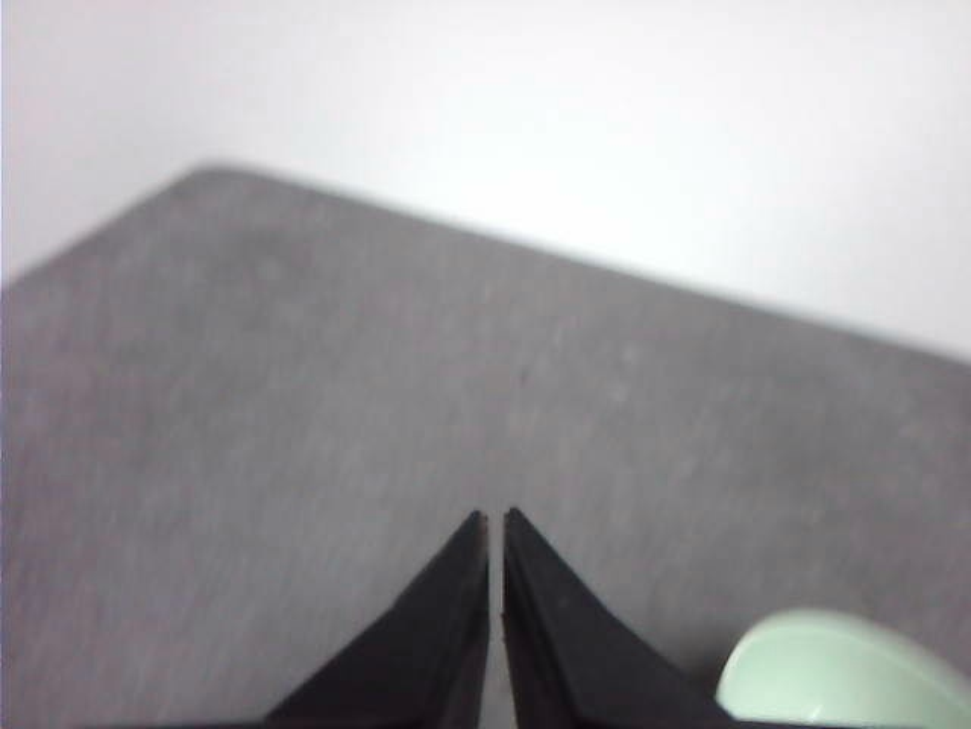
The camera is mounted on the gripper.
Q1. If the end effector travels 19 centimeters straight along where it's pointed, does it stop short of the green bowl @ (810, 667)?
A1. no

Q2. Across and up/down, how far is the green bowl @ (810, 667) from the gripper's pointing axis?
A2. right: 13.4 centimeters, then down: 15.5 centimeters

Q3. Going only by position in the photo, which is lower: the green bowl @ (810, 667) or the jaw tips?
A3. the green bowl @ (810, 667)

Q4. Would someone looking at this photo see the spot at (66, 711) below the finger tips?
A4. yes

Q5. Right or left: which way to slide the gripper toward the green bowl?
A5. right

